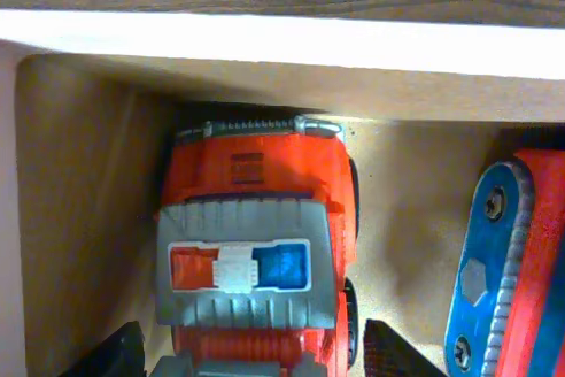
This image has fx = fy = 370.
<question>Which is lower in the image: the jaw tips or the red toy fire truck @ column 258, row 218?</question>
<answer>the jaw tips</answer>
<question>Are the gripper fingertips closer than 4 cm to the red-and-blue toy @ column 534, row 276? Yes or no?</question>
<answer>no</answer>
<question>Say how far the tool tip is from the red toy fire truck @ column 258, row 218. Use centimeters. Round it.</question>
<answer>~4 cm</answer>
